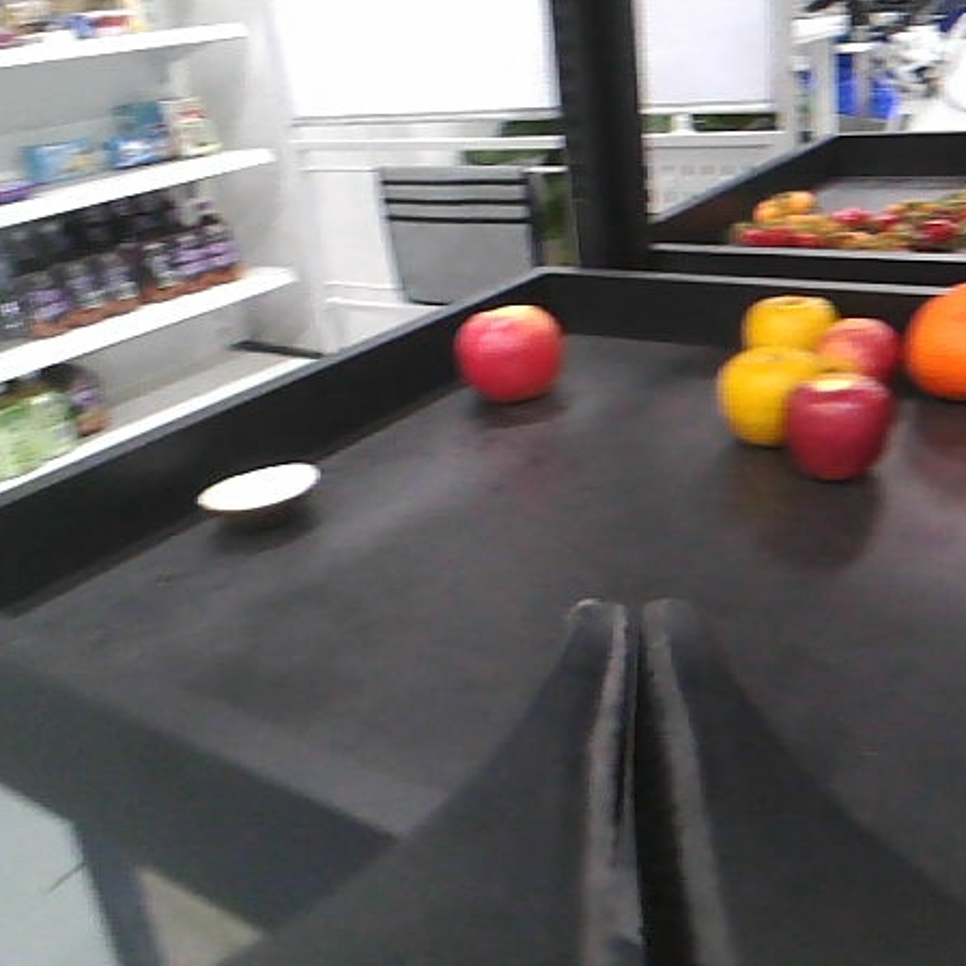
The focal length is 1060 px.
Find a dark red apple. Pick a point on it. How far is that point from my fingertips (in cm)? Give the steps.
Where the fingertips would meet: pixel (632, 684), depth ≈ 12.0 cm
Dark red apple: pixel (840, 416), depth ≈ 75.3 cm
Forward = object depth − fingertip depth = 75.3 − 12.0 = 63.3 cm
Right of the fingertips ≈ 14.8 cm
Down from the fingertips ≈ -3.2 cm
Total distance = √(forward² + right² + down²) = √(63.3² + 14.8² + (-3.2)²) = 65.1 cm
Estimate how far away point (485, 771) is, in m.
0.081
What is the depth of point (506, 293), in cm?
112.8
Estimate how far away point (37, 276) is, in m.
2.449
